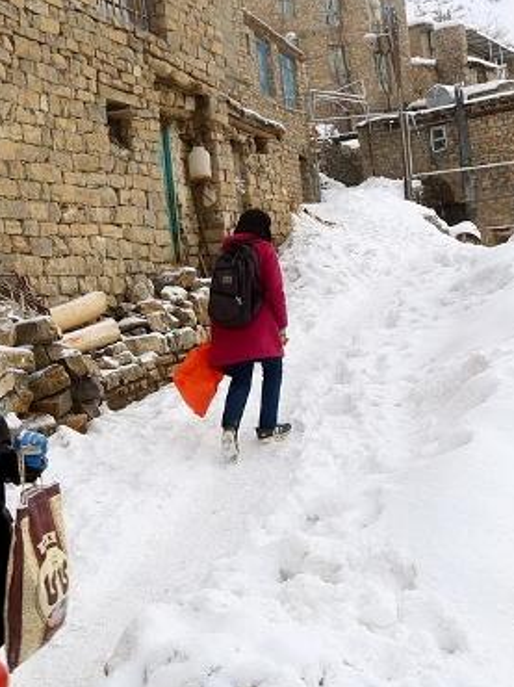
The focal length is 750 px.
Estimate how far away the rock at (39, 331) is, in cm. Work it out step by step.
Endpoints: (14, 334), (59, 334)
Actual size: about 38.6 cm
Size in the image = 59 - 14 = 45 px
Distance from the camera = focal length * actual size / size in the image = 750 * 38.6 / 45 = 643.3 cm
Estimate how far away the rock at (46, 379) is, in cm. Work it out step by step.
Endpoints: (29, 389), (68, 373)
Actual size: about 36.0 cm
Size in the image = sqrt((68 - 29)^2 + (389 - 373)^2) = 42 px
Distance from the camera = focal length * actual size / size in the image = 750 * 36.0 / 42 = 642.9 cm
